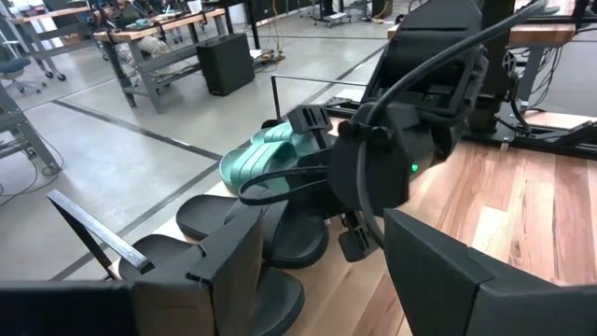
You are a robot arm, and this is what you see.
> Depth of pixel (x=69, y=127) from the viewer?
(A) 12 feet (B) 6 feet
A
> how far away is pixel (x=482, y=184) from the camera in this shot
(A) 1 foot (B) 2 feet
B
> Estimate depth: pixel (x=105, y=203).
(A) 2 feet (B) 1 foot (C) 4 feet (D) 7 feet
D
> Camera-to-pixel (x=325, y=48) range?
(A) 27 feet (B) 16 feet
B
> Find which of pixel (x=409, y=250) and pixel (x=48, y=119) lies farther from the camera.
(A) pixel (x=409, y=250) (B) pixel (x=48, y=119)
B
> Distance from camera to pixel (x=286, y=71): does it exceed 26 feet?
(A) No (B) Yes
A
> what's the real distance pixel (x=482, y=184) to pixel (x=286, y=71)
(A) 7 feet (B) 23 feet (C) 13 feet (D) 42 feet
C
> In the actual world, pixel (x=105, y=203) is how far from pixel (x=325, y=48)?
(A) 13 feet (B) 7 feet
A
